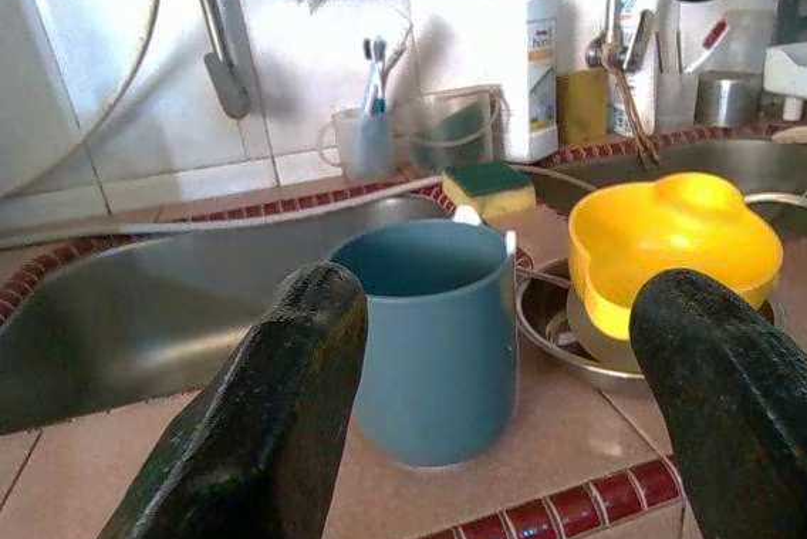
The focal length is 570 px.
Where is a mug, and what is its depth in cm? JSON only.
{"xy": [436, 393], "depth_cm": 23.5}
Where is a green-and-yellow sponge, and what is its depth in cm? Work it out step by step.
Pixel: (493, 189)
Opposite edges: (448, 196), (531, 185)
Apparent size = √((531 - 448)² + (196 - 185)²) = 84 px
True size ≈ 8.4 cm
Depth = focal length · true size / apparent size = 570 · 8.4 / 84 = 57.0 cm
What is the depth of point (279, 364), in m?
0.069
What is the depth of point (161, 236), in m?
0.597
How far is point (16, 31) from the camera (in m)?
0.565
